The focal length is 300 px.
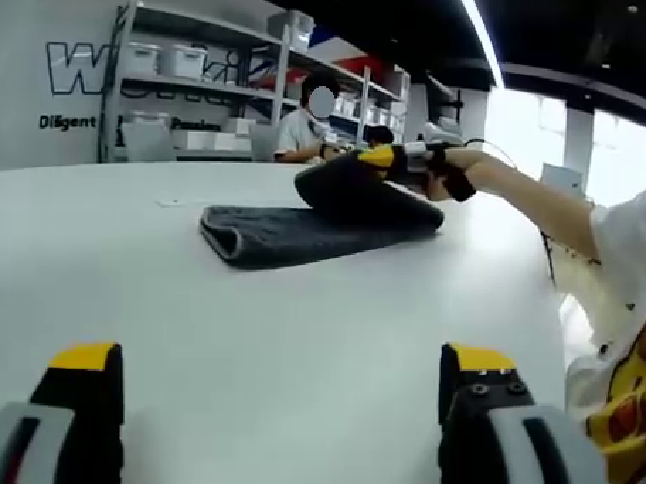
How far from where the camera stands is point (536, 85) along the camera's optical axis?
431.2 cm

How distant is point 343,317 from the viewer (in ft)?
0.795

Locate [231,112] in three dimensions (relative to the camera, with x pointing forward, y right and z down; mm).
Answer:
(2912, -982, -1400)

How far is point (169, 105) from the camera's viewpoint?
2319 millimetres

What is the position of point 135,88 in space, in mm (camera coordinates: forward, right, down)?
(1979, -1637, -1325)

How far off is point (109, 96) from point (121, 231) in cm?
240.6

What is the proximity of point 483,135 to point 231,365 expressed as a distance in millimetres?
6705

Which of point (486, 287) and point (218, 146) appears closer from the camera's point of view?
point (486, 287)

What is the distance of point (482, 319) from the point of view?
259mm

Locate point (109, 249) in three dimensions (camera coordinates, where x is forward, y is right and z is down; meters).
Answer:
(0.269, -0.233, 0.014)

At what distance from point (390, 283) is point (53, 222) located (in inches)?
17.78

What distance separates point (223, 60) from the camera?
2.577 metres

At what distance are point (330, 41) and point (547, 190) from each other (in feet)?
15.091

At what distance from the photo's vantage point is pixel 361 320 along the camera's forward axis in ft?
0.790

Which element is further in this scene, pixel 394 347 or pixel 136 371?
pixel 394 347

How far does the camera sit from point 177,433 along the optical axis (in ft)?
0.363

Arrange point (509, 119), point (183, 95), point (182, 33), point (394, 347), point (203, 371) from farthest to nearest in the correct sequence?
point (509, 119) → point (183, 95) → point (182, 33) → point (394, 347) → point (203, 371)

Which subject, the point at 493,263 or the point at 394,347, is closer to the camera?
the point at 394,347

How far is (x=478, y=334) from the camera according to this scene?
0.232 meters

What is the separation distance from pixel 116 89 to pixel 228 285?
2030 mm

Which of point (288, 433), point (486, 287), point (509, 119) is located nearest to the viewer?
point (288, 433)

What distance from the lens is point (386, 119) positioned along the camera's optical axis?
4.481m

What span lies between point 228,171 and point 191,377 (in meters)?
0.860
